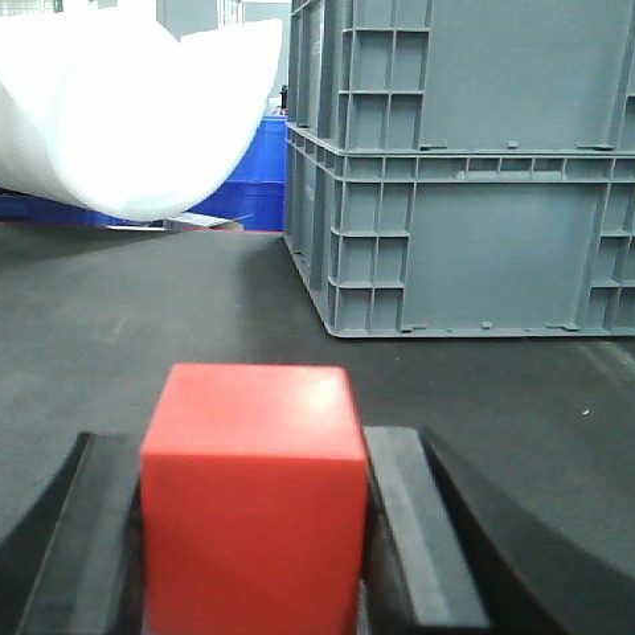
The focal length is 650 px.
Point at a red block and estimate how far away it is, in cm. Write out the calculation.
Position in the image: (253, 453)
Endpoints: (142, 499), (365, 499)
Apparent span = 365 − 142 = 223 px
Physical span ≈ 3.2 cm
Depth = focal length × physical span / apparent span = 650 × 3.2 / 223 = 9.3 cm
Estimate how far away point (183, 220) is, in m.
1.55
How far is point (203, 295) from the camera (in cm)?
98.4
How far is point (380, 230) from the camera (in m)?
0.78
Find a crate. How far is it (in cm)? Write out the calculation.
Position in the image: (412, 245)
Endpoints: (468, 335), (480, 156)
Apparent span = √((480 − 468)² + (335 − 156)²) = 179 px
Physical span ≈ 21.8 cm
Depth = focal length × physical span / apparent span = 650 × 21.8 / 179 = 79.2 cm
